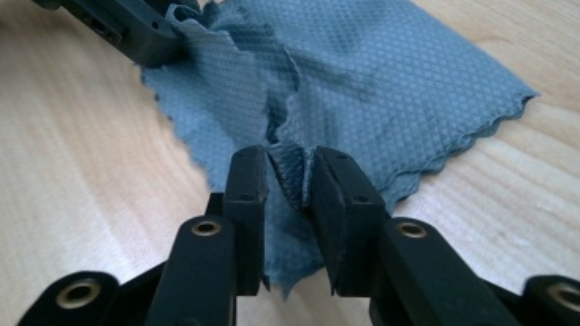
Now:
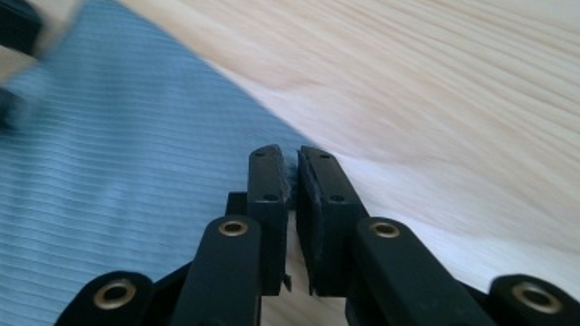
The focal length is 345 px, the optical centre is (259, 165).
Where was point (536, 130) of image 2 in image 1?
out of view
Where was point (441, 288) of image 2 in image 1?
on the gripper
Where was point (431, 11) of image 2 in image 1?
out of view
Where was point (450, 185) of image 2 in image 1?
out of view
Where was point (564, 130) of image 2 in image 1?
out of view
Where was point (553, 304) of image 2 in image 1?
on the gripper
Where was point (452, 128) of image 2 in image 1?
out of view
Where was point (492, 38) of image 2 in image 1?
out of view
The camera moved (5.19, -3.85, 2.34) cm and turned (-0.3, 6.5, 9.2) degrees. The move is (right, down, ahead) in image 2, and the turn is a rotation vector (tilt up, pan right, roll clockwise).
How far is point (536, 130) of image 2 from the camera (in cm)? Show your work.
Match in image 1: out of view, so can't triangulate
Depth: about 11.7 cm
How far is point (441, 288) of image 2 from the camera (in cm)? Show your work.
Match in image 1: it moves with the camera, so can't triangulate
Depth: about 5.4 cm
